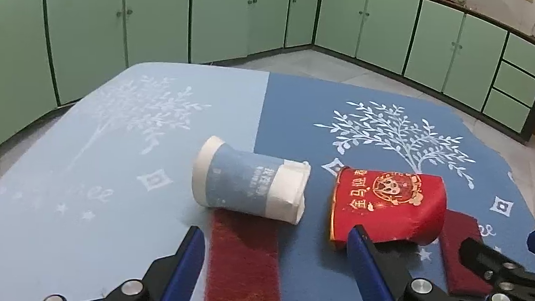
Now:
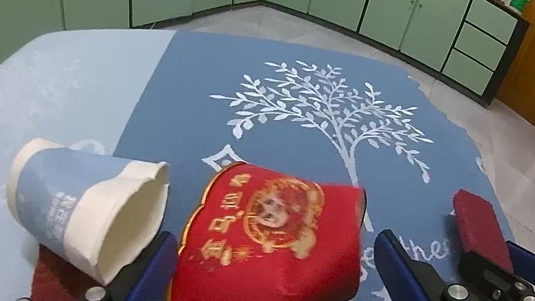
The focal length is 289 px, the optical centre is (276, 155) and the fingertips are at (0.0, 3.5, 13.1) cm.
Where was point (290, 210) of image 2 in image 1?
[401, 186]
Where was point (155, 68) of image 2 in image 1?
[263, 100]
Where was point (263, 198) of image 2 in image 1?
[382, 180]
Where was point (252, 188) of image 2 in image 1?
[372, 176]
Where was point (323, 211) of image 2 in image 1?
[422, 185]
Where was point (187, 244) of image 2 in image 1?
[337, 203]
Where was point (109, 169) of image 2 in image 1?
[275, 160]
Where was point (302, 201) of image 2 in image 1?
[407, 181]
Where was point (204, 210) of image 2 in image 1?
[341, 187]
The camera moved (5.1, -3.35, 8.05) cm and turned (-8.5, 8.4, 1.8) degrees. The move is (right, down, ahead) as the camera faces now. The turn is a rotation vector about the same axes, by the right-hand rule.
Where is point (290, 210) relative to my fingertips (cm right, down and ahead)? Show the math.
Match in image 1: (401, 186)
Lens distortion: small
With the camera's turn undone = (401, 186) rotated by (8.5, -8.4, -1.8) degrees = (353, 139)
Shift in y = 139 − 210 = -71 px
Pixels from centre = 139 − 155 = -16 px
Depth = (focal length × move down − pixels from centre × move ahead) ÷ shift = (289 × (-3.35) − (-16) × 8.05) ÷ (-71) = (-968.15 − (-128.8)) ÷ (-71) = -839.35 ÷ (-71) = 11.8 cm
Right of the camera = (x − centre x) × depth ÷ focal length = (290 − 276) × 11.8 ÷ 289 = 0.6 cm
Down from the camera = (y − centre y) × depth ÷ focal length = (210 − 155) × 11.8 ÷ 289 = 2.2 cm
From the fingertips = (right, down, depth) − fingertips = (0.6, 2.2, 11.8) − (0.0, 3.5, 13.1) = (0.6, -1.3, -1.3) cm
Would closing now pinch that exact spot? maybe
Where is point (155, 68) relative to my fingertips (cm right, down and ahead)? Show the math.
Match in image 1: (263, 100)
Lens distortion: too large to triangulate
Depth by eye ≈ 27.0 cm
Right of the camera ≈ -12.4 cm
Down from the camera ≈ -9.0 cm
From the fingertips = (right, down, depth) − fingertips = (-12.4, -9.0, 27.0) − (0.0, 3.5, 13.1) = (-12.4, -12.5, 13.9) cm
Would closing now pinch that exact spot? no
